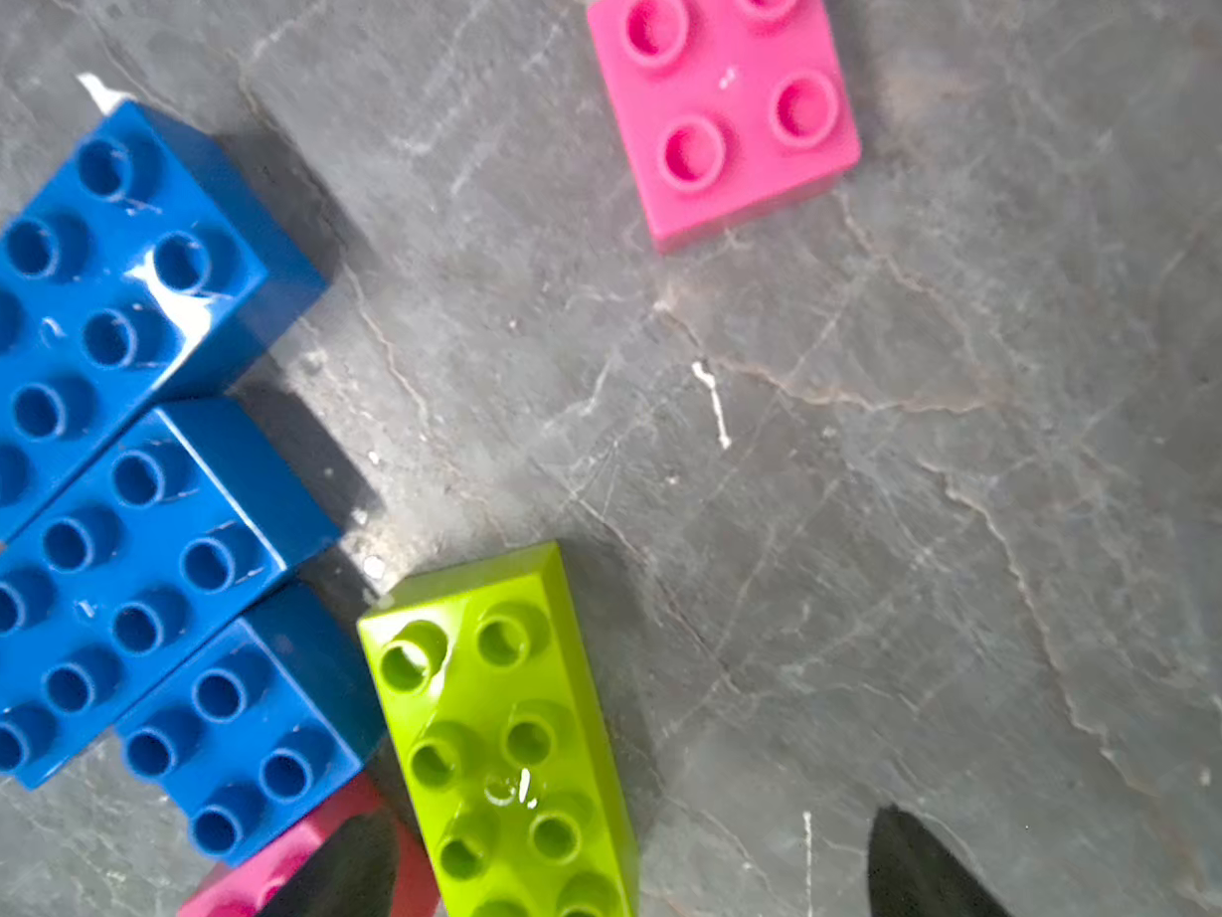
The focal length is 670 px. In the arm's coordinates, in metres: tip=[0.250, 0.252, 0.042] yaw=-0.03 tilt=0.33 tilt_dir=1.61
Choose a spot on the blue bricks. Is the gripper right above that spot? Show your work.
Blue bricks: at (112, 316)
Going straight down, the gripper lands at: (644, 720)
Gap right in the picture ≈ -0.079 m
Gap up in the picture ≈ 0.070 m
Picture right, in the arm's axes = (cos(yaw), sin(yaw)) = (cos(-0.03), sin(-0.03)) = (1.000, -0.030)
Picture up, in the arm's axes = (-sin(yaw), cos(yaw)) = (0.030, 1.000)
Move = gap right × picture right + gap up × picture up = -0.079 × (1.000, -0.030) + 0.070 × (0.030, 1.000) = (-0.077, 0.072) m
New position = tip + move = (0.250, 0.252) + (-0.077, 0.072) = (0.173, 0.324) m
Distance to move = √((-0.077)² + 0.072²) = 0.105 m
Lined up (within 0.02 m)? 0.105 ≥ 0.02, so no
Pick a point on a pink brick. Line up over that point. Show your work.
Pink brick: at (725, 79)
Going straight down, the gripper lands at: (644, 720)
Gap right in the picture ≈ 0.011 m
Gap up in the picture ≈ 0.101 m
Picture right, in the arm's axes = (cos(yaw), sin(yaw)) = (cos(-0.03), sin(-0.03)) = (1.000, -0.030)
Picture up, in the arm's axes = (-sin(yaw), cos(yaw)) = (0.030, 1.000)
Move = gap right × picture right + gap up × picture up = 0.011 × (1.000, -0.030) + 0.101 × (0.030, 1.000) = (0.014, 0.101) m
New position = tip + move = (0.250, 0.252) + (0.014, 0.101) = (0.264, 0.353) m
Distance to move = √(0.014² + 0.101²) = 0.102 m
Lined up already (within 0.02 m)? 0.102 ≥ 0.02, so no
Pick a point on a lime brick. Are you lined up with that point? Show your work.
Lime brick: at (513, 760)
Going straight down, the gripper lands at: (644, 720)
Gap right in the picture ≈ -0.021 m
Gap up in the picture ≈ 0.005 m (measured in the arm's xy plane; from this camera angle, the point appears below the landing spot)
Picture right, in the arm's axes = (cos(yaw), sin(yaw)) = (cos(-0.03), sin(-0.03)) = (1.000, -0.030)
Picture up, in the arm's axes = (-sin(yaw), cos(yaw)) = (0.030, 1.000)
Move = gap right × picture right + gap up × picture up = -0.021 × (1.000, -0.030) + 0.005 × (0.030, 1.000) = (-0.021, 0.006) m
New position = tip + move = (0.250, 0.252) + (-0.021, 0.006) = (0.229, 0.258) m
Distance to move = √((-0.021)² + 0.006²) = 0.022 m
Lined up (within 0.02 m)? 0.022 ≥ 0.02, so no
